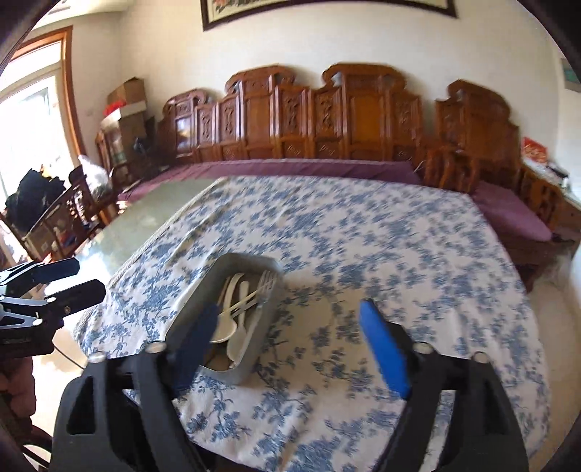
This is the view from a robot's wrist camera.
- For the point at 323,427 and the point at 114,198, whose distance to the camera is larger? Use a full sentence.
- Of the point at 323,427 and the point at 114,198, the more distant from the viewpoint is the point at 114,198.
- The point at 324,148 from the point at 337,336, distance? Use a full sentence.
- The point at 337,336 lies at a distance from the point at 324,148 of about 1.3 m.
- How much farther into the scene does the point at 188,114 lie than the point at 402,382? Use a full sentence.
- From the camera, the point at 188,114 is more distant than the point at 402,382 by 1.4 m.
